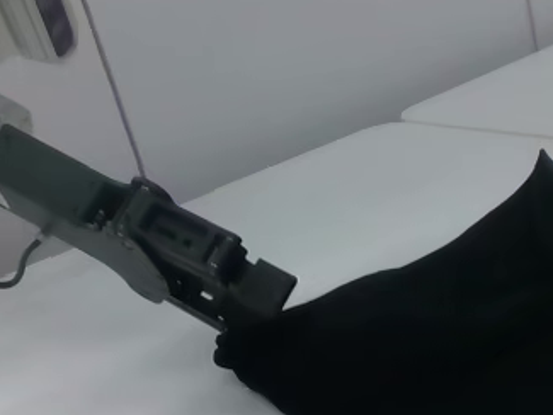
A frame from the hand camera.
The depth of the point at 373,121 minus the depth of the point at 12,159 comes out to 19 inches.
Seen from the camera, the point at 427,119 lies at a depth of 33 inches.
Of the pair the point at 482,53 and the point at 361,289, the one farther out is the point at 482,53.
The camera sees the point at 43,383 at a depth of 21 inches.
The depth of the point at 293,43 is 35 inches.
